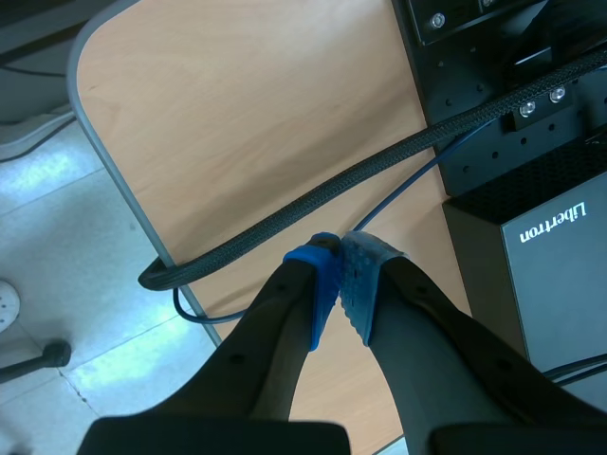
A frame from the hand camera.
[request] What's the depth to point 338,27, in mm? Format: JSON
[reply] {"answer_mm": 276}
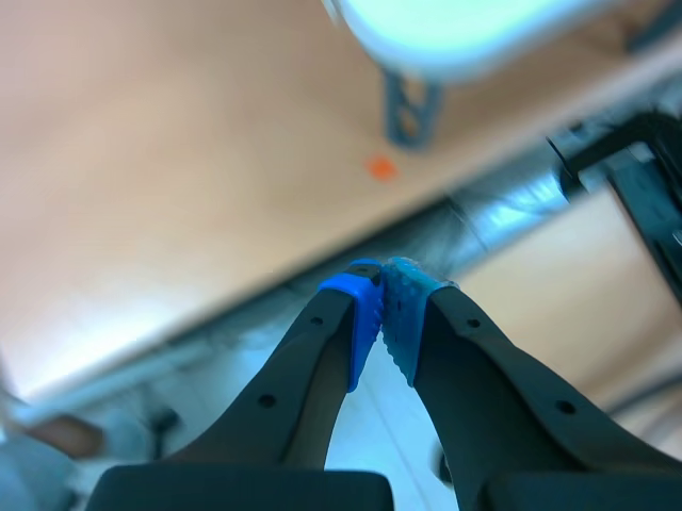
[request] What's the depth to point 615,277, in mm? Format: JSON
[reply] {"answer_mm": 403}
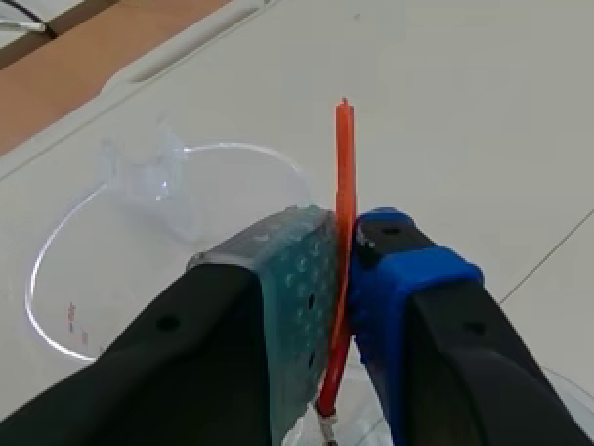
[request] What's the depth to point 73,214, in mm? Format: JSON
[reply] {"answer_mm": 402}
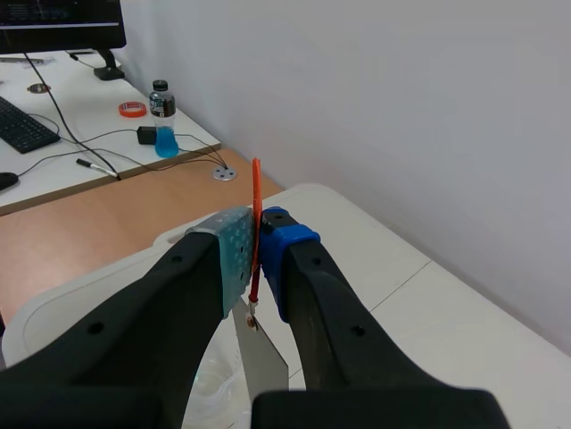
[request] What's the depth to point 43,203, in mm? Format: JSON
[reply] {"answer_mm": 870}
